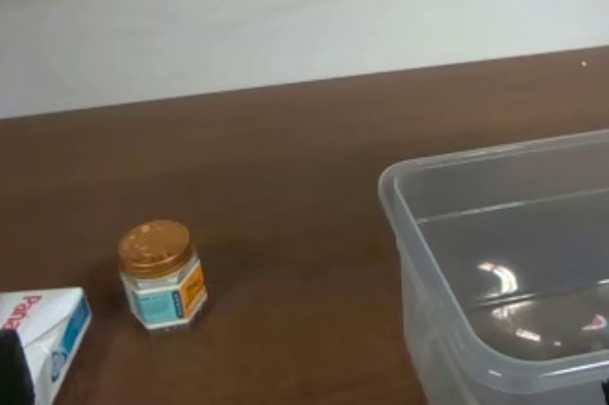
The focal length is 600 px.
The side of the gripper that the jar is on is the left.
In the gripper's forward direction, the gap from the tips to the jar measures 18.5 centimetres.
The camera depth at the box located at (x=576, y=235) is 32.2 centimetres.
In this image, the box located at (x=576, y=235) sits on the gripper's right.
